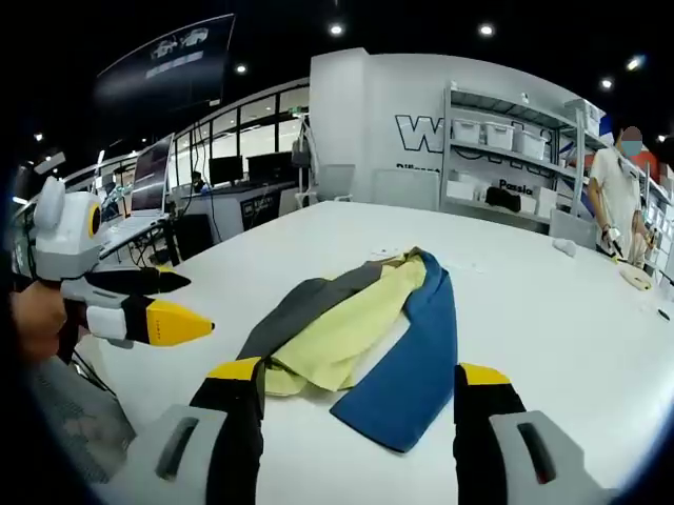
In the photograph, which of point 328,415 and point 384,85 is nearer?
point 328,415

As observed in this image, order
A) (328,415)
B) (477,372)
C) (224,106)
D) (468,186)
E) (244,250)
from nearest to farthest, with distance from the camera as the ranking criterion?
(477,372)
(328,415)
(244,250)
(468,186)
(224,106)

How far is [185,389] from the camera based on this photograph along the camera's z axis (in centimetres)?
17.7

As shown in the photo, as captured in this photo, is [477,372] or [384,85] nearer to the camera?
[477,372]

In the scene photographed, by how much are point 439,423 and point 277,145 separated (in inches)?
160.38

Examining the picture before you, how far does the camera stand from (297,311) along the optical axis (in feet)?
0.924

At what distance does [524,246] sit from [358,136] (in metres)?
2.167

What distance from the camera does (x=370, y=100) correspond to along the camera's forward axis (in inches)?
85.17

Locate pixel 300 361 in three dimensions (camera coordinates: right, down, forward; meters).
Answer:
(-0.050, 0.099, 0.208)

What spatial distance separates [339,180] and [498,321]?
225.7 centimetres

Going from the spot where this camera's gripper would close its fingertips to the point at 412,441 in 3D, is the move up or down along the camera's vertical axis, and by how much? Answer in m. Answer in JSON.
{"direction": "down", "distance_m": 0.106}

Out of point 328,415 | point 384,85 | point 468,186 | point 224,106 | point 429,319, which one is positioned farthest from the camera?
point 224,106

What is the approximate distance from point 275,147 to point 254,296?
3.804 meters

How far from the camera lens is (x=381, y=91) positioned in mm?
2085

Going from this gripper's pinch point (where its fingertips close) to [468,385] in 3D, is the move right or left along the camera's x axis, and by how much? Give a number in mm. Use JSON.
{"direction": "right", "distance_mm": 39}

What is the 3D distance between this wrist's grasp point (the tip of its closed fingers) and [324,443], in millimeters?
114

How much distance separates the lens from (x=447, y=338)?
0.883ft

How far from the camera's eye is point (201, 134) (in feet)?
12.242

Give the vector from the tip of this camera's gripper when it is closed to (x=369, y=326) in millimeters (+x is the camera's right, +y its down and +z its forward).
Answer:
(13, 22, 142)

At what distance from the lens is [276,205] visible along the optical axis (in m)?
2.351

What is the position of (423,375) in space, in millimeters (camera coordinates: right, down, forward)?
(84, 126, 221)

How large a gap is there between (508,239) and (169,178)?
698.1 cm

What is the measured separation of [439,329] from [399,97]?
9.124 feet

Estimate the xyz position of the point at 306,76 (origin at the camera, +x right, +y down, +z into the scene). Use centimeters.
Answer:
(-67.5, -297.2, 252.9)

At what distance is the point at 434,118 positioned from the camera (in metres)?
2.040

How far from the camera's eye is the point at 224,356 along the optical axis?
238 millimetres

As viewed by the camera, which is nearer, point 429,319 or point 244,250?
point 429,319
